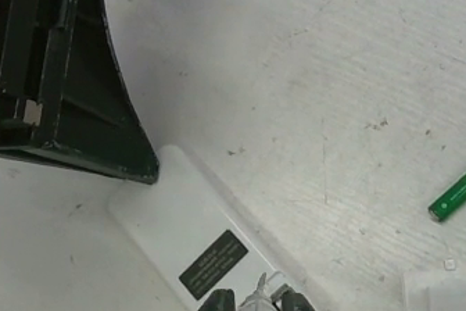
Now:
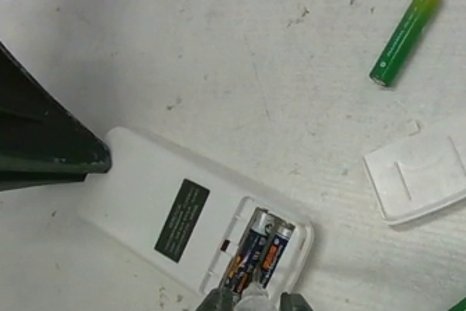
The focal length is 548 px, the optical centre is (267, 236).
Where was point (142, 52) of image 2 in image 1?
[214, 86]
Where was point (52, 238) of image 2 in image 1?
[72, 229]
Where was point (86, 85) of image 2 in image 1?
[145, 92]
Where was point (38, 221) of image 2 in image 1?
[59, 207]
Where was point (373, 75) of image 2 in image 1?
[432, 209]
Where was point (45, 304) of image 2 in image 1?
[49, 291]
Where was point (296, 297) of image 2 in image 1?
on the gripper
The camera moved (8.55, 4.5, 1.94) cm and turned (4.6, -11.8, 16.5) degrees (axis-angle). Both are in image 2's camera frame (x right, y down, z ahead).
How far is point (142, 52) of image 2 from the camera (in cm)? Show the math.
Same point in image 1: (214, 86)
Lens distortion: small
With the camera's turn undone = (214, 86) rotated by (-4.6, 11.8, -16.5) degrees = (292, 137)
Shift in x = 292 - 142 = 150 px
Pixels from centre = 292 - 267 = 25 px
Depth = (focal length · move right - pixels from centre · move ahead) / shift = (548 · 8.55 - 25 · 1.94) / 150 = (4685.4 - 48.5) / 150 = 4636.9 / 150 = 30.9 cm
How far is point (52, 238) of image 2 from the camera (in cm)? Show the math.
Same point in image 1: (72, 229)
Lens distortion: small
With the camera's turn undone = (72, 229) rotated by (-4.6, 11.8, -16.5) degrees = (202, 310)
Shift in x = 202 - 52 = 150 px
Pixels from centre = 202 - 267 = -65 px
Depth = (focal length · move right - pixels from centre · move ahead) / shift = (548 · 8.55 - (-65) · 1.94) / 150 = (4685.4 - (-126.1)) / 150 = 4811.5 / 150 = 32.1 cm
